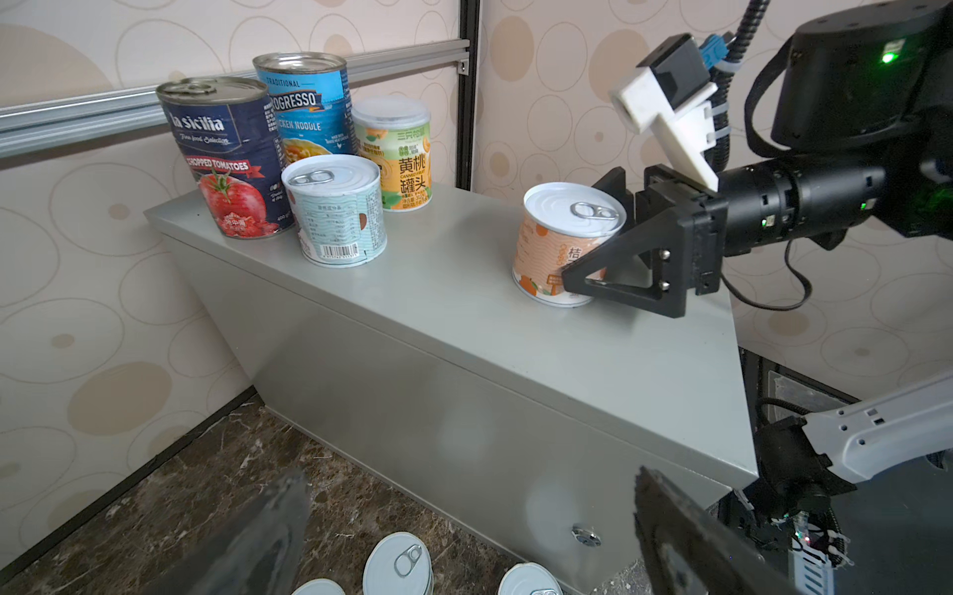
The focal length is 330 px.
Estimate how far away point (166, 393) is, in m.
0.507
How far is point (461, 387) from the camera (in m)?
0.253
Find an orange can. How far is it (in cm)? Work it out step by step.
Location: (554, 241)
Endpoints: (559, 306), (578, 184)
Apparent span = √((578 - 559)² + (306 - 184)²) = 123 px
Actual span ≈ 9.4 cm
Distance = focal length × actual span / apparent span = 330 × 9.4 / 123 = 25.2 cm
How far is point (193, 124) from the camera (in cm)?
24.4
